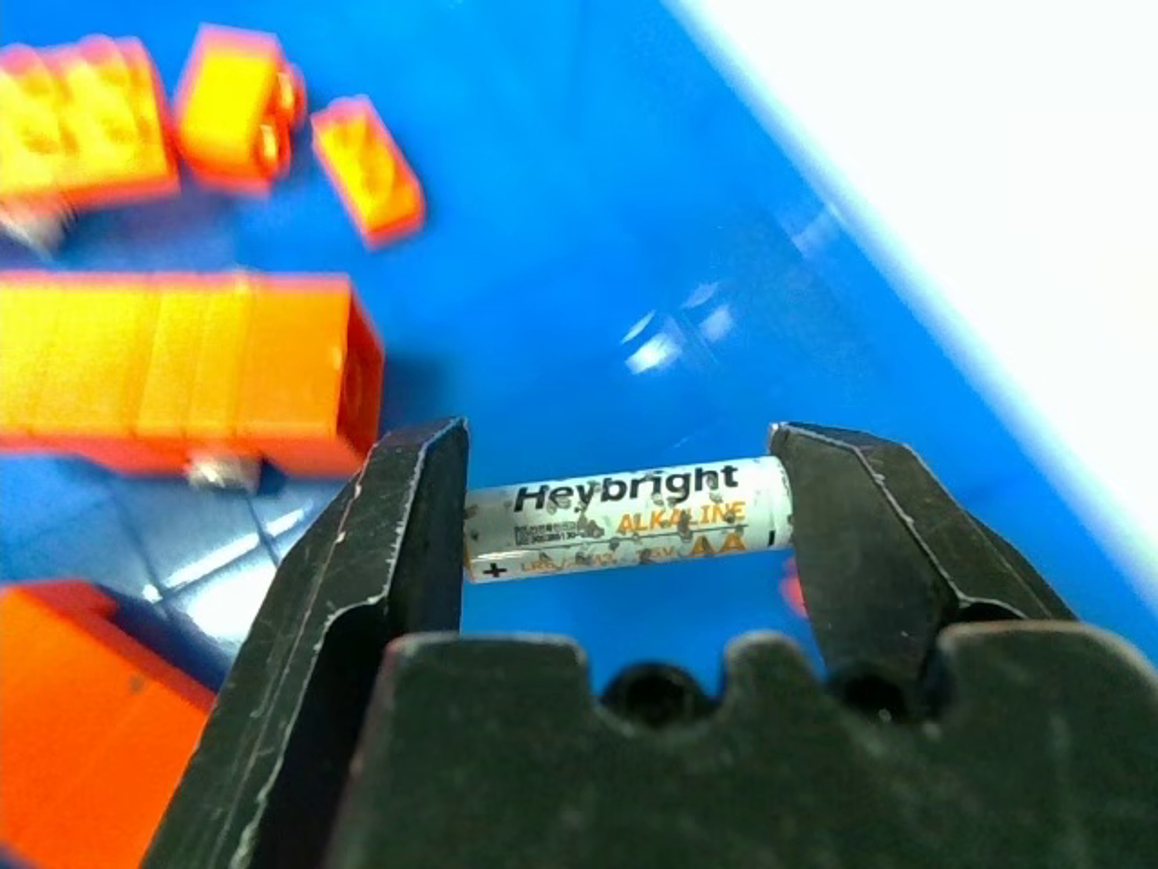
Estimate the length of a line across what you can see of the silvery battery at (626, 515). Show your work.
True size ≈ 1.3 cm
Edge pixels: (622, 474), (632, 566)
Apparent size = sqrt((632 - 622)^2 + (566 - 474)^2) = 93 px
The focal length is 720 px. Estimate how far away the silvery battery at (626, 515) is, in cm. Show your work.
Depth = focal length * true size / apparent size = 720 * 1.3 / 93 = 10.1 cm
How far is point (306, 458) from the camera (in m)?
0.141
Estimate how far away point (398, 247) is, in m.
0.172
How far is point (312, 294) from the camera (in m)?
0.135
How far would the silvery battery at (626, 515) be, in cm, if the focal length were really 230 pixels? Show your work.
Depth = focal length * true size / apparent size = 230 * 1.3 / 93 = 3.2 cm
